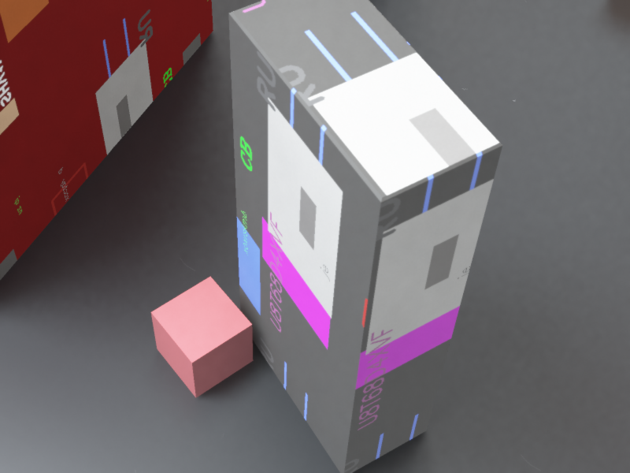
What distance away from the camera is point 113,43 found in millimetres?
484

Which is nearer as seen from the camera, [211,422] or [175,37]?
[211,422]

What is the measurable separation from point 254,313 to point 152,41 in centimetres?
15.6

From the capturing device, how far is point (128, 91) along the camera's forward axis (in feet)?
1.695

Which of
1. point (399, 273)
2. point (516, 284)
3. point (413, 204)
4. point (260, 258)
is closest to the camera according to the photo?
point (413, 204)

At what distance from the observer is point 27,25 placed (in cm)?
41.8

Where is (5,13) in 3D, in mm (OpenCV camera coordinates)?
(-116, -84, 402)

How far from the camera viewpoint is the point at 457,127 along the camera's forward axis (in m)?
0.300

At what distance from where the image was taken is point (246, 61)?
32.9 cm

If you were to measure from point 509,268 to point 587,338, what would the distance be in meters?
0.048

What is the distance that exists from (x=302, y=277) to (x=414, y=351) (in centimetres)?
4.7

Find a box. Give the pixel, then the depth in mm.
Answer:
(352, 215), 306 mm

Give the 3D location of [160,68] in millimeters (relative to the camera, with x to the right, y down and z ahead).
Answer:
(-78, -84, 538)

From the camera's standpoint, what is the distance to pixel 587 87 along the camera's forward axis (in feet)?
1.846

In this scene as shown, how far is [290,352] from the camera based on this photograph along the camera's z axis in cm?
42.1

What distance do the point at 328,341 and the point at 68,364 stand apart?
13.8 centimetres

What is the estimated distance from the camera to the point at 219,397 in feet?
1.470

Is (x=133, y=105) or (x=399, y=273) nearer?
(x=399, y=273)
